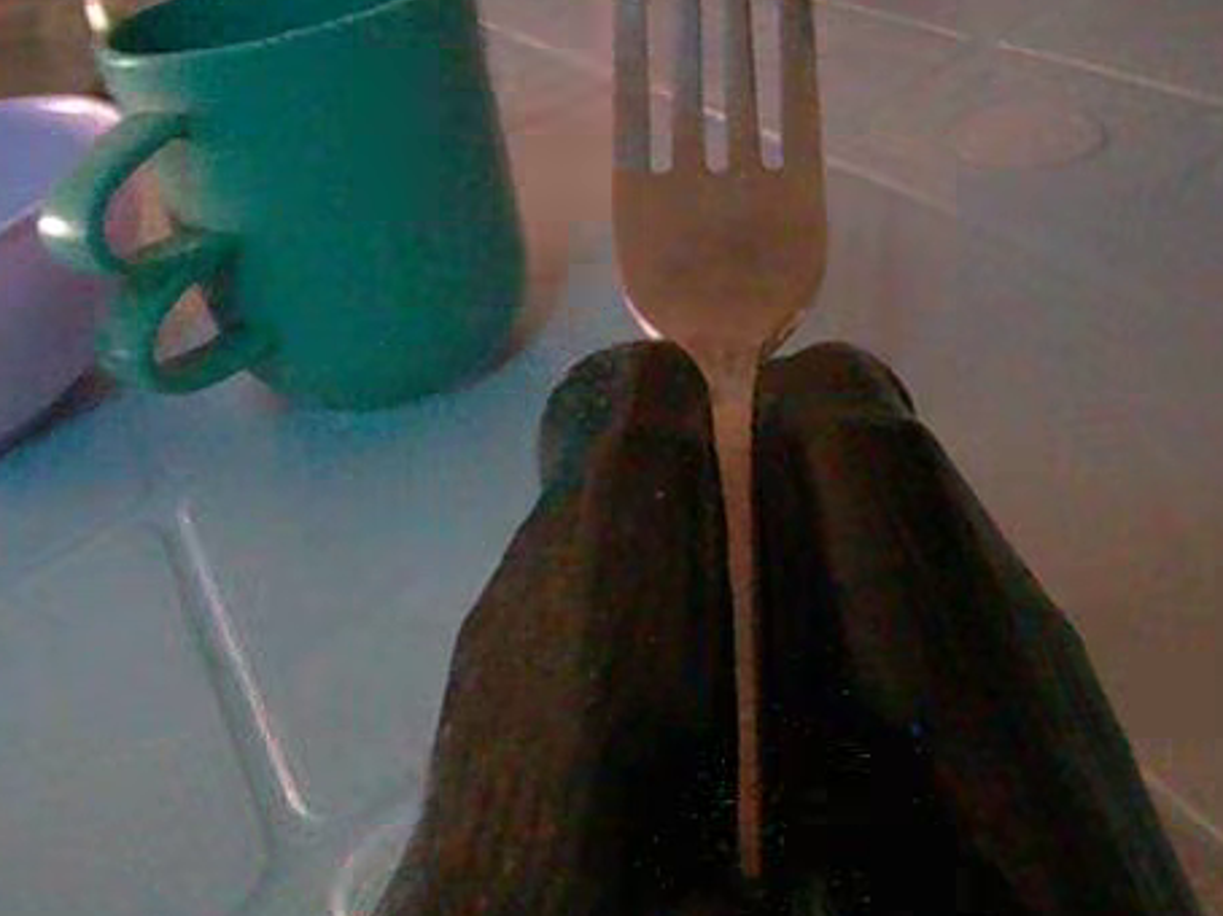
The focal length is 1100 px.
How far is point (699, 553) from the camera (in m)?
0.069
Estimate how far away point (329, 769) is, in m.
0.176
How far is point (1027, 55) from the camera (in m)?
0.389
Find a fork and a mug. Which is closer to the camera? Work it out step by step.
Fork: at (723, 249), depth ≈ 11.5 cm
Mug: at (300, 179), depth ≈ 21.3 cm
Depths: 11.5 < 21.3
Closer to the camera: fork
